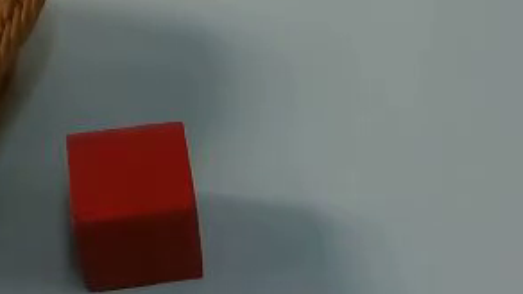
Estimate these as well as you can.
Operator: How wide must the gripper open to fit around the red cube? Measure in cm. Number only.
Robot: 5
